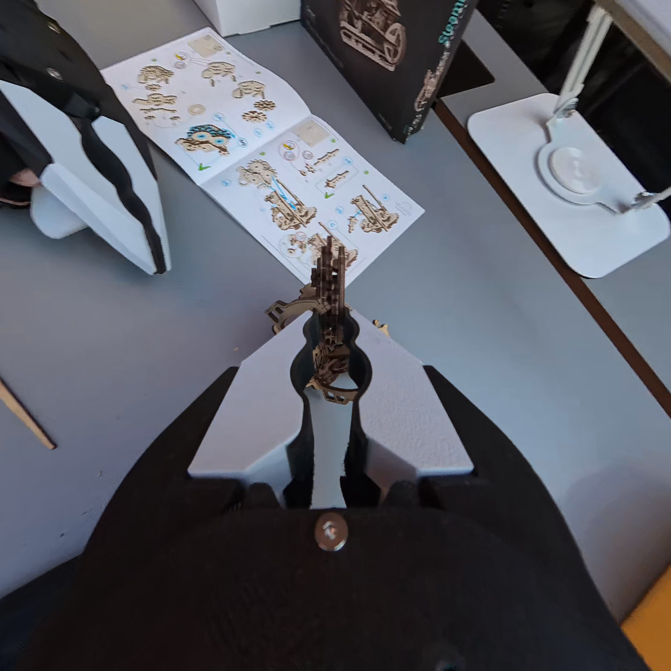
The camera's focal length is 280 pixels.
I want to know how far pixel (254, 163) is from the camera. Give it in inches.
about 10.1 in
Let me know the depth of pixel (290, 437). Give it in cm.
about 7.1 cm
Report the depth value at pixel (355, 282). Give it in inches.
about 9.5 in
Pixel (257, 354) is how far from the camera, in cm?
about 10.1 cm
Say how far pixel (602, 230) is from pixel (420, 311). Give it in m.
about 0.237 m
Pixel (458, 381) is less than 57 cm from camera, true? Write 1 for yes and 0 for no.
1
